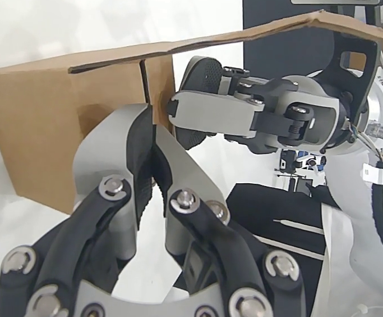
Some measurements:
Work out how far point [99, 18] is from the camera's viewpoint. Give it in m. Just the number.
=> 0.205
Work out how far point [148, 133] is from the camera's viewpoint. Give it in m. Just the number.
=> 0.115
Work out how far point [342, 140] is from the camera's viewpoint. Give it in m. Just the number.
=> 0.227
